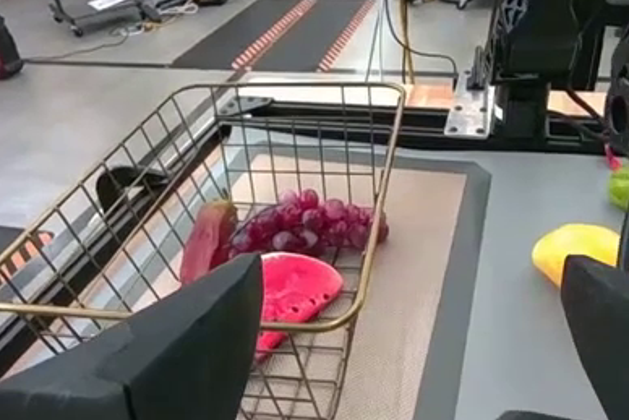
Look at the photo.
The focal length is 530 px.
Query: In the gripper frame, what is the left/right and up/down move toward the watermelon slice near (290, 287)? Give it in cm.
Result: Left 7.1 cm; down 16.0 cm.
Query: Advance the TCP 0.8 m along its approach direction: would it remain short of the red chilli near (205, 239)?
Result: No.
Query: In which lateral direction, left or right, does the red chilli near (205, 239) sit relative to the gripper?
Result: Left.
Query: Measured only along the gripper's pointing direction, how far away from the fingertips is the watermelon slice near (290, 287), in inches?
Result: Roughly 10.2 in.
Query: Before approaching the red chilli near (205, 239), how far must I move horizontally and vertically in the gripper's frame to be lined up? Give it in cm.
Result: Left 14.8 cm; down 13.8 cm.
